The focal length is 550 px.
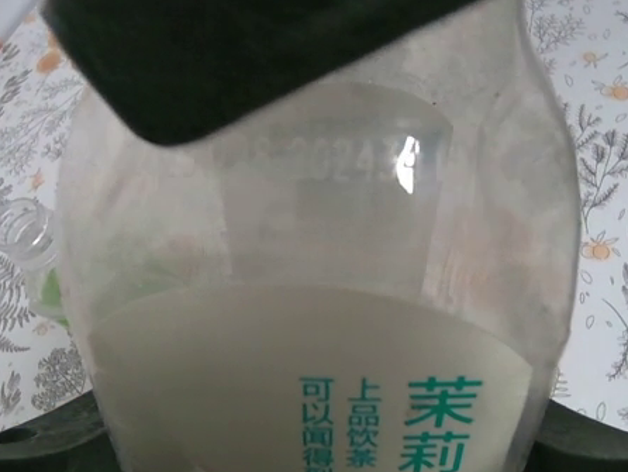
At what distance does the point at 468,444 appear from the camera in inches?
2.62

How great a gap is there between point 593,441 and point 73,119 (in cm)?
55.3

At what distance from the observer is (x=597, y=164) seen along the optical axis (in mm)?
398

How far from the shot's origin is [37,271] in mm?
278

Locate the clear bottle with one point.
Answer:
(331, 348)

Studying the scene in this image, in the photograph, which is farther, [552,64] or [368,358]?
[552,64]

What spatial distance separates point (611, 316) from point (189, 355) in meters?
0.35

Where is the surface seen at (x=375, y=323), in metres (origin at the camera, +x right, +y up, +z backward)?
(0.007, -0.010, -0.060)

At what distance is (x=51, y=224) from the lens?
0.905 ft

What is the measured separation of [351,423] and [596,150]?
1.327 ft

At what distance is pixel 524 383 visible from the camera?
0.219ft

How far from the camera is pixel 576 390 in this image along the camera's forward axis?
0.33 m

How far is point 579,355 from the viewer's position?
0.34 metres

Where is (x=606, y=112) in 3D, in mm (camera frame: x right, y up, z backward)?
(220, 93, -418)

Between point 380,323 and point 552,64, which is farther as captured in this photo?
point 552,64

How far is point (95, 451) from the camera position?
0.221ft

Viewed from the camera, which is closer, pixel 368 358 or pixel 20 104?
pixel 368 358

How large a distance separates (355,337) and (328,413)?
11 mm
